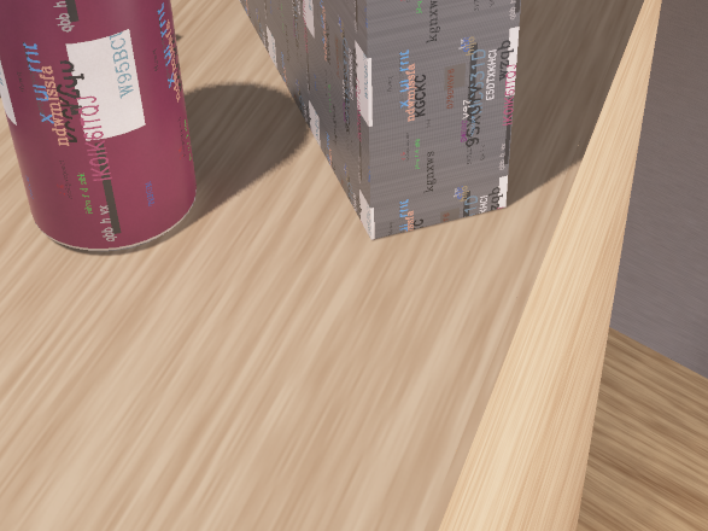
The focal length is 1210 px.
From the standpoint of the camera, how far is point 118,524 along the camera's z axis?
0.368 meters

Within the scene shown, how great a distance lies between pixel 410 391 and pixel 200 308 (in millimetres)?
86

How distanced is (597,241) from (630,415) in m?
0.500

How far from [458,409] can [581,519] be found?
0.657 meters

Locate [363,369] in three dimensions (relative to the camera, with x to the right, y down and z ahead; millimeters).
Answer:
(3, 36, 413)

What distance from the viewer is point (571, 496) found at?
0.867m

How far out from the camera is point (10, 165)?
0.506 meters

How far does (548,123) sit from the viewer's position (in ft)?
1.700

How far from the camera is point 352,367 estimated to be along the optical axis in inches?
16.31

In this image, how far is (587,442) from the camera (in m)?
0.911

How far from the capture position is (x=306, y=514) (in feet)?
1.210

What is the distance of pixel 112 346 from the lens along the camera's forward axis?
1.392 feet

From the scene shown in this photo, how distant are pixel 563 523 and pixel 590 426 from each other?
3.13 inches

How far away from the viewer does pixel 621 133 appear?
2.073 feet

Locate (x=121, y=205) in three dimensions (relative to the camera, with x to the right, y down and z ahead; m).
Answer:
(-0.086, -0.022, 0.445)

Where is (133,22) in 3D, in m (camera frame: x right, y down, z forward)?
(-0.074, -0.082, 0.403)
